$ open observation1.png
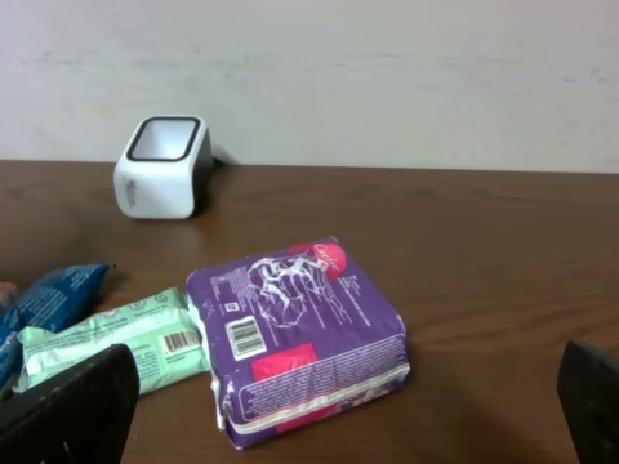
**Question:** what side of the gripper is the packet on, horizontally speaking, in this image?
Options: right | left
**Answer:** left

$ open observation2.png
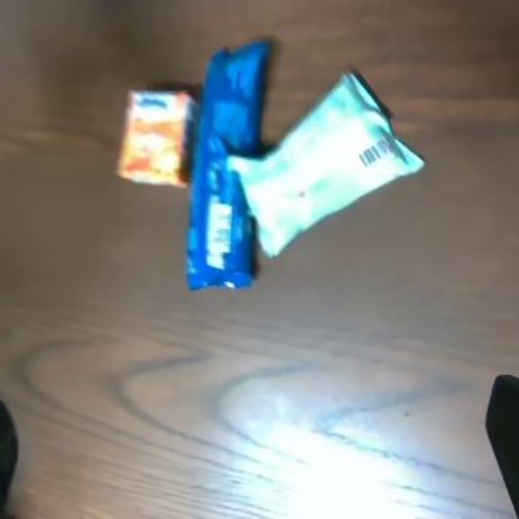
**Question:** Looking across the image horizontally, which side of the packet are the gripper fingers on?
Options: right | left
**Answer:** left

